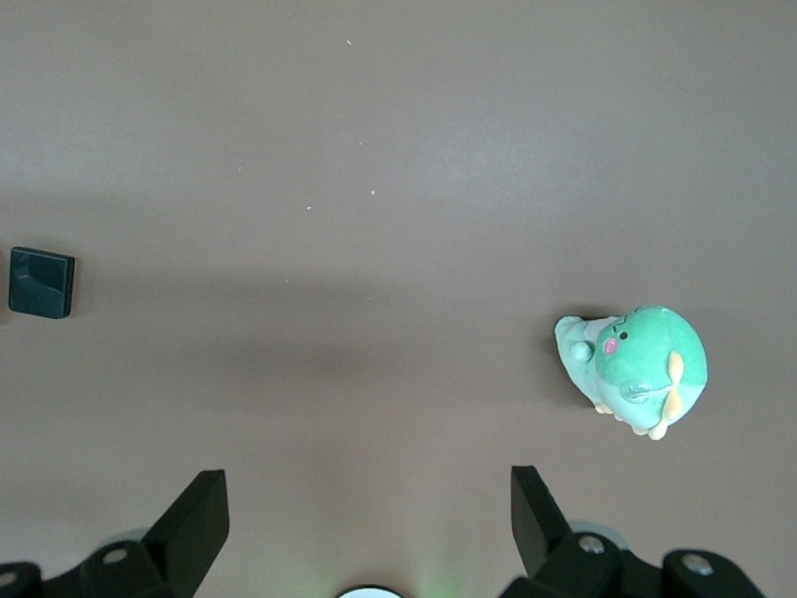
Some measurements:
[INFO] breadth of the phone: 7.7cm
